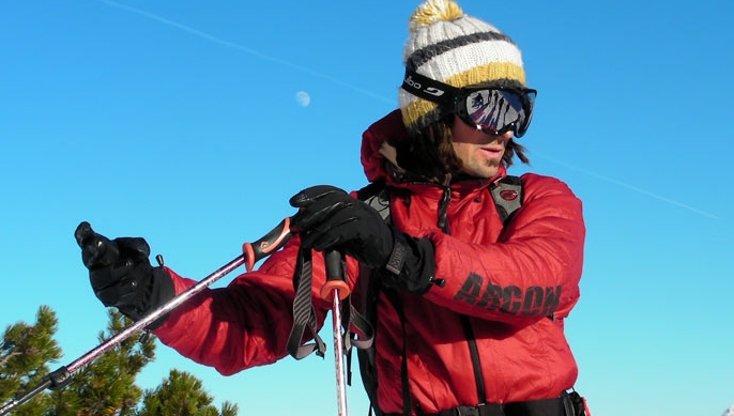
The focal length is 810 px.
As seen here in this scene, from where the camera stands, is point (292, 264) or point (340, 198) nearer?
point (340, 198)

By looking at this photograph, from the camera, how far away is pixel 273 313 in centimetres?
388

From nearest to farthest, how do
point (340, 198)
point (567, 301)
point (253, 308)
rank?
1. point (340, 198)
2. point (567, 301)
3. point (253, 308)

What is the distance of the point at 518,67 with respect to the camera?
4095mm

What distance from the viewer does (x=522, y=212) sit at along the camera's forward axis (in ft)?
11.4

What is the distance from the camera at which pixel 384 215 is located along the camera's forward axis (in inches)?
145

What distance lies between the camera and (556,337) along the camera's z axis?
3.41 metres

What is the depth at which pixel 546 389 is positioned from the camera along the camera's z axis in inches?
129

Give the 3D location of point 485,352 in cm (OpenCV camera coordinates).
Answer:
(47, 57, 323)

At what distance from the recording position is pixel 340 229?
2706mm

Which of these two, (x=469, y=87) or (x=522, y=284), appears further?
(x=469, y=87)

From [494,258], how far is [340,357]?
70cm

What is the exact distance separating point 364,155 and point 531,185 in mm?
835

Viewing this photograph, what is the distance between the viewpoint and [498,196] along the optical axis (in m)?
3.68

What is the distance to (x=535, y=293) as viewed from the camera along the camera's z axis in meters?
3.09

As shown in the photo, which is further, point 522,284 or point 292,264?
point 292,264

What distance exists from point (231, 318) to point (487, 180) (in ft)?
4.41

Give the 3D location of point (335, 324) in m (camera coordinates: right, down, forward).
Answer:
(-0.11, 0.40, 2.82)

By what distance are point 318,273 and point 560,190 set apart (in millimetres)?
1167

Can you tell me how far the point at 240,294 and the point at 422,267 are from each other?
1294 mm

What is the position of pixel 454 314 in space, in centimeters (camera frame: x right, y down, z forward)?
(36, 44, 332)

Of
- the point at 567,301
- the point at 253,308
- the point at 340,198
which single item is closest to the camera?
the point at 340,198

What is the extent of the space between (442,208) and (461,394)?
0.85 m
